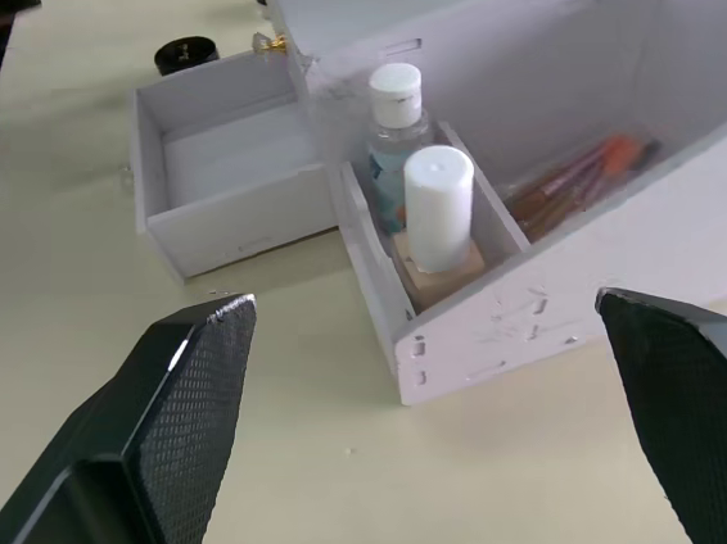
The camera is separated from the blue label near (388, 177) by 244 mm.
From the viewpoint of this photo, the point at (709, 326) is 72 mm away.
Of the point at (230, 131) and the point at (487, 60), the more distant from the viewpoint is the point at (230, 131).
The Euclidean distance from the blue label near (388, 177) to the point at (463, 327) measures 85 mm.
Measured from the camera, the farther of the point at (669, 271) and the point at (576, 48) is the point at (576, 48).
